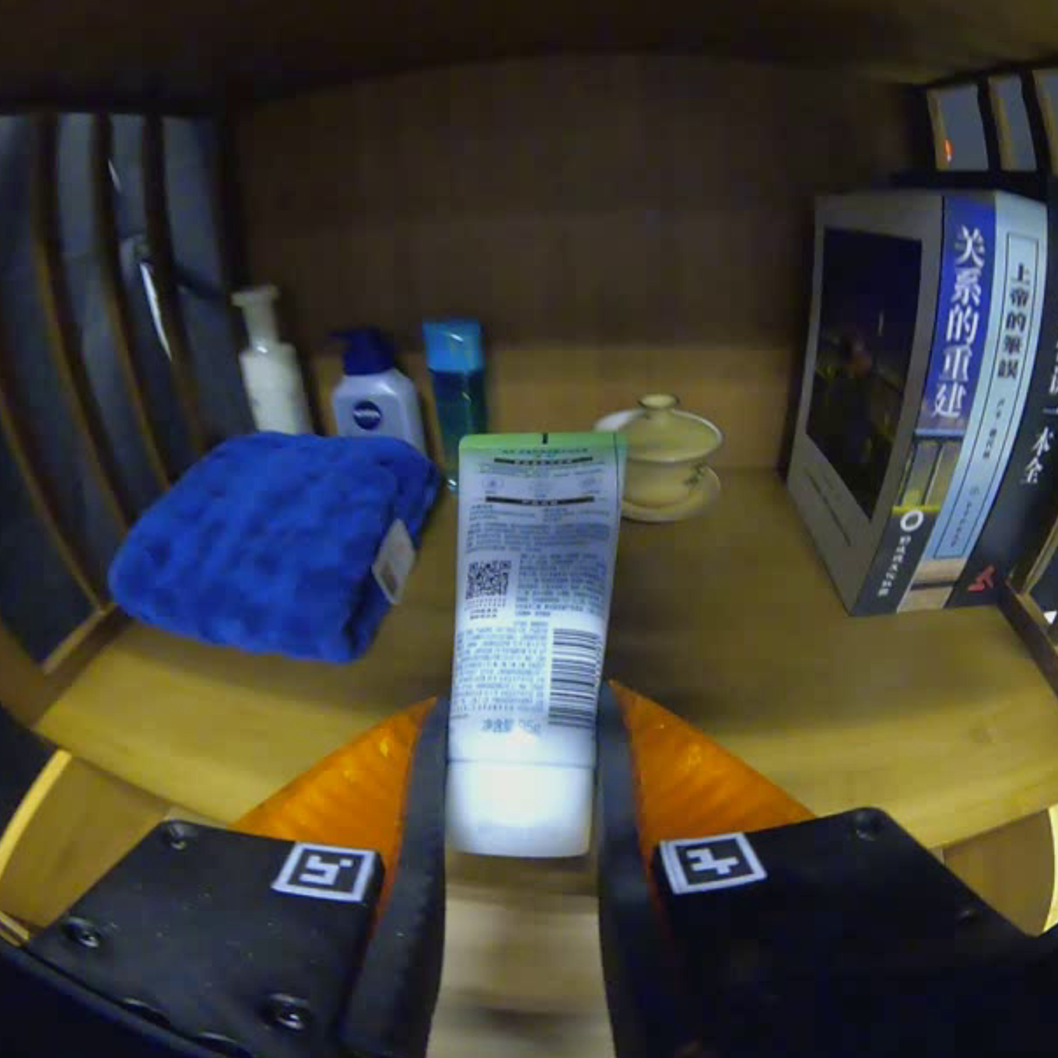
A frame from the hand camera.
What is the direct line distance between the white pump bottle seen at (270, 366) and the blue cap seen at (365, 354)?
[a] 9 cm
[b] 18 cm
a
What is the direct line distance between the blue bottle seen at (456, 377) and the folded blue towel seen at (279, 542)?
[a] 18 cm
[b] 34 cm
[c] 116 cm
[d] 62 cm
a
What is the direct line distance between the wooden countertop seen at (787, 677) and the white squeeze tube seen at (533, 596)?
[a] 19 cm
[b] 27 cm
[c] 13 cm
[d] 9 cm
a
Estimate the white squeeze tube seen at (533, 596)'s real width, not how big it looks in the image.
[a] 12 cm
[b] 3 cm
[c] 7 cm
b
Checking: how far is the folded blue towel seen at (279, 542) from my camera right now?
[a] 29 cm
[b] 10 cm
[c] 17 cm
a
